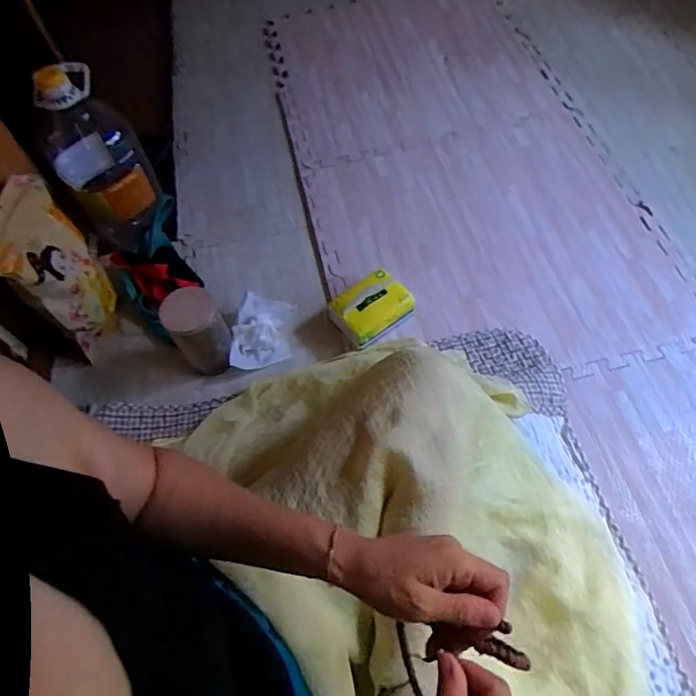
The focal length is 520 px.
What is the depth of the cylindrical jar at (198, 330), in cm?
82.7
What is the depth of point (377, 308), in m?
0.823
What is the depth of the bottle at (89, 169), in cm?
93.2
